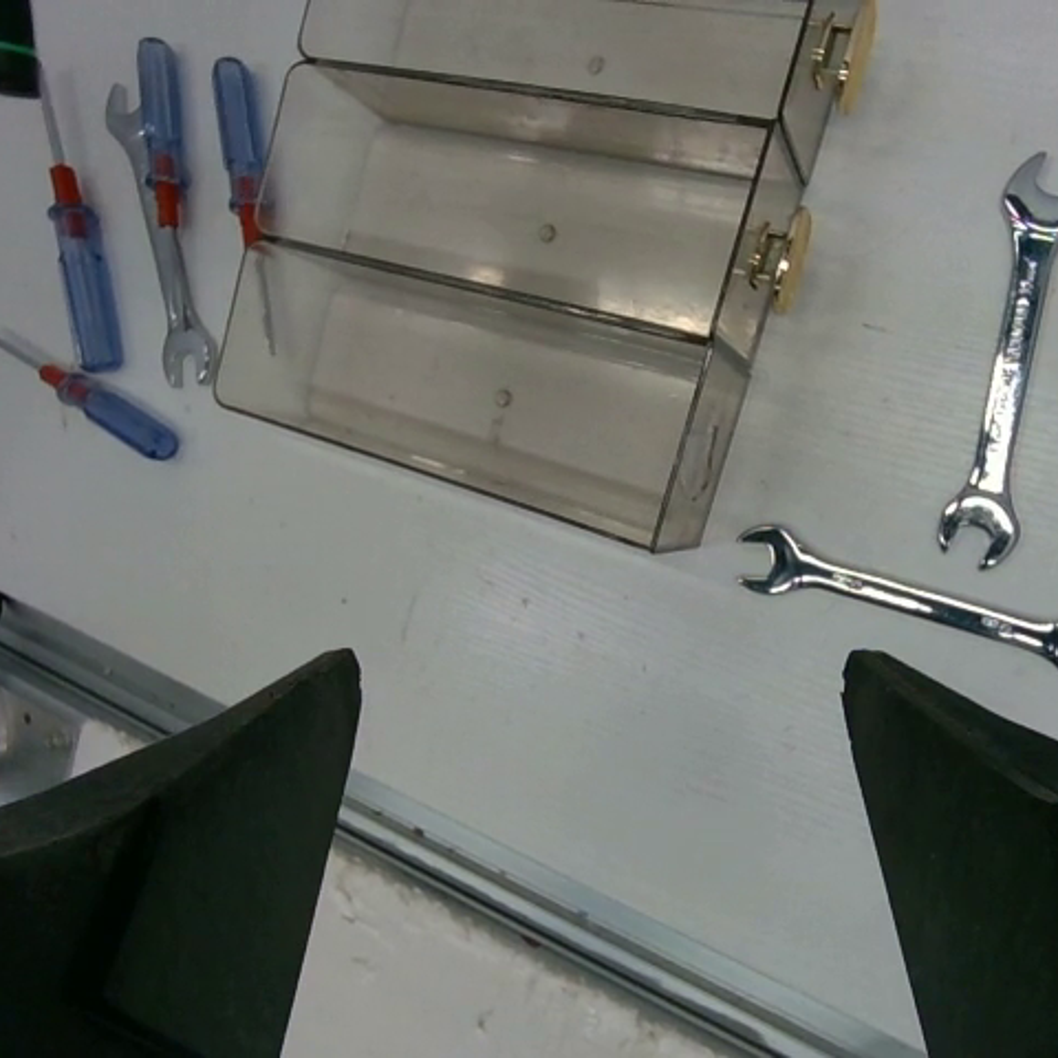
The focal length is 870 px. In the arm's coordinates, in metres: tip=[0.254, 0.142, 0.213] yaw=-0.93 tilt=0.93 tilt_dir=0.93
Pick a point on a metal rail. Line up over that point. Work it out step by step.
Metal rail: pixel (554, 907)
Spot straight below the gripper: (797, 606)
Offset right in the picture ≈ -0.113 m
Offset up in the picture ≈ -0.139 m
Picture right, in the arm's axes = (cos(yaw), sin(yaw)) = (cos(-0.93), sin(-0.93)) = (0.598, -0.802)
Picture up, in the arm's axes = (-sin(yaw), cos(yaw)) = (0.802, 0.598)
Move = offset right * picture right + offset up * picture up = -0.113 * (0.598, -0.802) + (-0.139) * (0.802, 0.598) = (-0.179, 0.008) m
New position = tip + move = (0.254, 0.142) + (-0.179, 0.008) = (0.075, 0.150) m
Distance to move = sqrt((-0.179)^2 + 0.008^2) = 0.179 m
Lined up to begin with (within 0.02 m)? 0.179 >= 0.02, so no
